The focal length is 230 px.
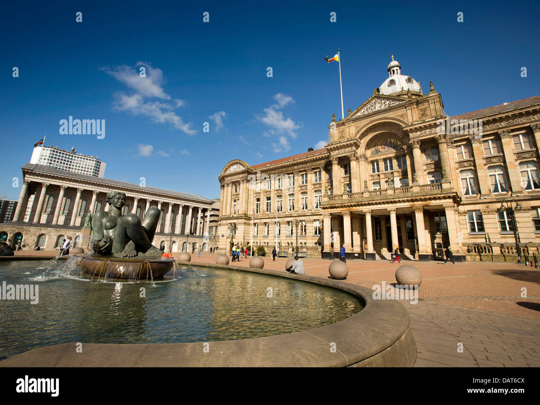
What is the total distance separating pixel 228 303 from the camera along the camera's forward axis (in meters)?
6.58

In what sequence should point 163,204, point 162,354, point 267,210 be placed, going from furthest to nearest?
point 163,204 → point 267,210 → point 162,354

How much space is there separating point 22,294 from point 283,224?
35040 mm

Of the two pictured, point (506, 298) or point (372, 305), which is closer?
point (372, 305)

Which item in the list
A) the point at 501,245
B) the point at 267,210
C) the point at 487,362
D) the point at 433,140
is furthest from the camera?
the point at 267,210

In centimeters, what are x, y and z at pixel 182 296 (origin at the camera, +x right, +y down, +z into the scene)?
(-274, 296, 730)

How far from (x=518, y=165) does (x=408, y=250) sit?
14963 mm

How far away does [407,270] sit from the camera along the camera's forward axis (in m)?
9.15

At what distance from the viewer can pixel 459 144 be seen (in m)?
29.2

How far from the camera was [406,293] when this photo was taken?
8655 millimetres

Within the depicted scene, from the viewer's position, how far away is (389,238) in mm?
30426

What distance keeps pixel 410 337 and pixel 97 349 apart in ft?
14.2

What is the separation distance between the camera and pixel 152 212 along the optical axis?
11252 mm

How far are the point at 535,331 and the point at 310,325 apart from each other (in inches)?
193

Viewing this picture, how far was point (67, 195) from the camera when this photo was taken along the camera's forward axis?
57.1 meters

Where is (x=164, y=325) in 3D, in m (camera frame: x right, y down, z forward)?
(-2.08, 2.43, 4.57)

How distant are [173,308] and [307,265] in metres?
16.1

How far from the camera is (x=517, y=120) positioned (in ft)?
85.9

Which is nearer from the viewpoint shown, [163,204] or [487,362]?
[487,362]

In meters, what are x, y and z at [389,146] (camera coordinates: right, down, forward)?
(16.60, -7.73, 32.13)

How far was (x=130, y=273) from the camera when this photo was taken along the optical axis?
9306mm

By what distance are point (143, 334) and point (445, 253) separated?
25.4 meters
